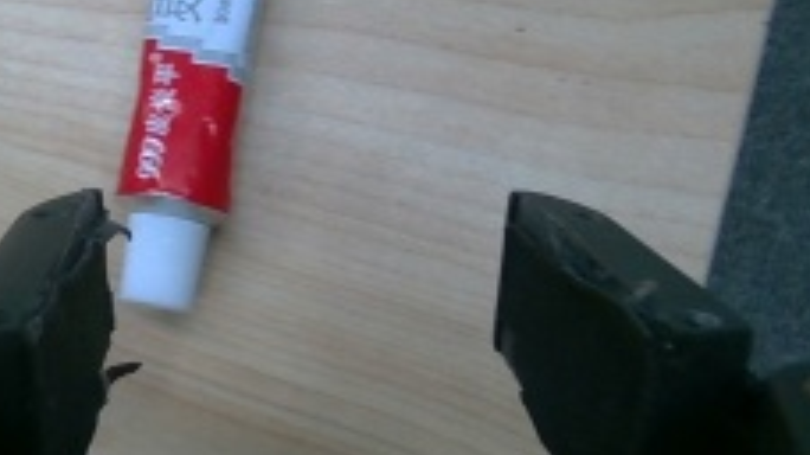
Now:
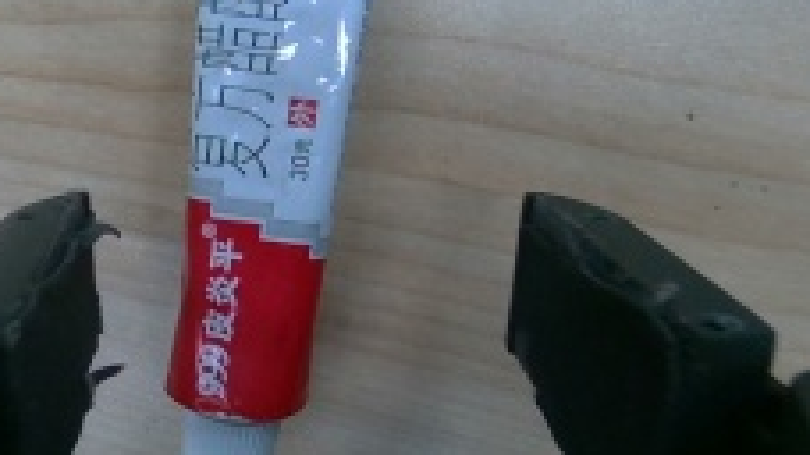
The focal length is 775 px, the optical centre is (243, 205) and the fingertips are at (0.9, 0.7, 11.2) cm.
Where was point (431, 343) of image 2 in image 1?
[338, 207]
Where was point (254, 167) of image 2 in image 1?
[190, 16]
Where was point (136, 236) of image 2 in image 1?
[108, 120]
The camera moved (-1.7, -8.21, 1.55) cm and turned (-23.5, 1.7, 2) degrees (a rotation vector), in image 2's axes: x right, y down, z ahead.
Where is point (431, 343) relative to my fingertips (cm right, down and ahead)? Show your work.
Same point in image 1: (338, 207)
Lens distortion: small
Without the rotation = (338, 207) rotated by (23.5, -1.7, -2) degrees = (316, -132)
Disparity in y = -132 - 343 = -475 px
Pixels from centre = -132 - 205 = -337 px
Depth = (focal length × move down - pixels from centre × move ahead) / disparity = (775 × (-8.21) - (-337) × 1.55) / (-475) = (-6362.75 - (-522.35)) / (-475) = -5840.4 / (-475) = 12.3 cm
Right of the camera = (x - centre x) × depth / focal length = (431 - 243) × 12.3 / 775 = 3.0 cm
Down from the camera = (y - centre y) × depth / focal length = (343 - 205) × 12.3 / 775 = 2.2 cm
From the fingertips = (right, down, depth) - fingertips = (3.0, 2.2, 12.3) - (0.9, 0.7, 11.2) = (2.1, 1.5, 1.1) cm
Between the fingers? maybe
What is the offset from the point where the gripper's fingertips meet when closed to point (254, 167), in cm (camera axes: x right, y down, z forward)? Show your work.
Same point in image 1: (190, 16)
Lens distortion: small
Without the rotation = (190, 16) rotated by (23.5, -1.7, -2) degrees = (138, -381)
Disparity in y = -381 - 167 = -548 px
Pixels from centre = -381 - 205 = -586 px
Depth = (focal length × move down - pixels from centre × move ahead) / disparity = (775 × (-8.21) - (-586) × 1.55) / (-548) = (-6362.75 - (-908.3)) / (-548) = -5454.45 / (-548) = 10.0 cm
Right of the camera = (x - centre x) × depth / focal length = (254 - 243) × 10.0 / 775 = 0.1 cm
Down from the camera = (y - centre y) × depth / focal length = (167 - 205) × 10.0 / 775 = -0.5 cm
From the fingertips = (right, down, depth) - fingertips = (0.1, -0.5, 10.0) - (0.9, 0.7, 11.2) = (-0.8, -1.2, -1.2) cm
Between the fingers? maybe
